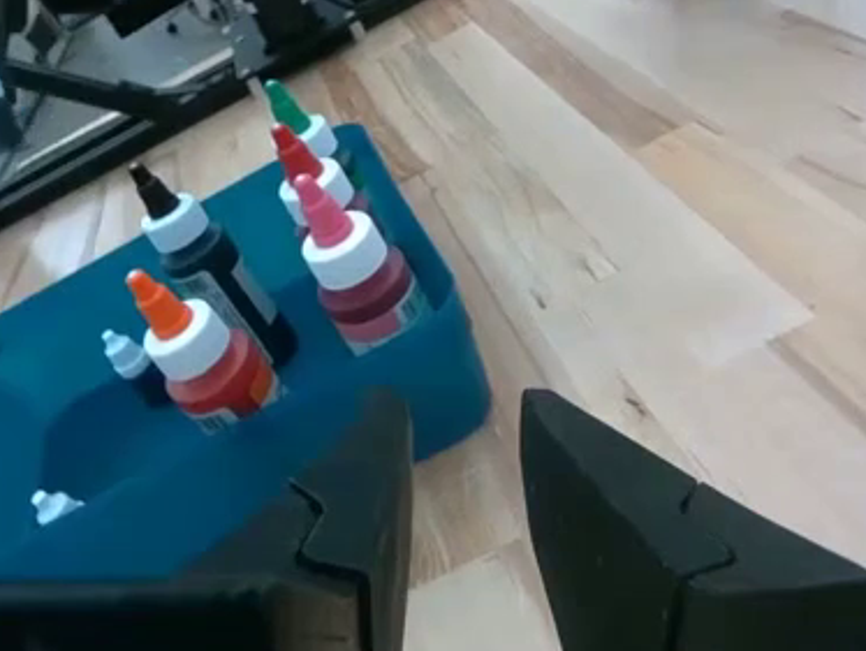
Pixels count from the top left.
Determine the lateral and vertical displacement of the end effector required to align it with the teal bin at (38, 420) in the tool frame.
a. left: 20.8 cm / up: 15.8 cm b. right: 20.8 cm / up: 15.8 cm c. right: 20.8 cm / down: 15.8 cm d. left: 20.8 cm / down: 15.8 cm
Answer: d
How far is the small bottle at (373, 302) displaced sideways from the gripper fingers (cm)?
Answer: Left: 1.8 cm.
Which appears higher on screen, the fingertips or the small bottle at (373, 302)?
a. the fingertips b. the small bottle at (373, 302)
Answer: b
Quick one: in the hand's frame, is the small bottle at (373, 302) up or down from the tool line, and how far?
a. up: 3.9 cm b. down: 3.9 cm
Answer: b
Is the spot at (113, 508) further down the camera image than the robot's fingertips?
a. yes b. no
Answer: a
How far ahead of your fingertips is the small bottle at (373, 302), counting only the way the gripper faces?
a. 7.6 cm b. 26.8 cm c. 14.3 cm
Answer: c
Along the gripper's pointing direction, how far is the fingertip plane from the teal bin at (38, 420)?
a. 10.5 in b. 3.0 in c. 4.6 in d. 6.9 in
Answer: a
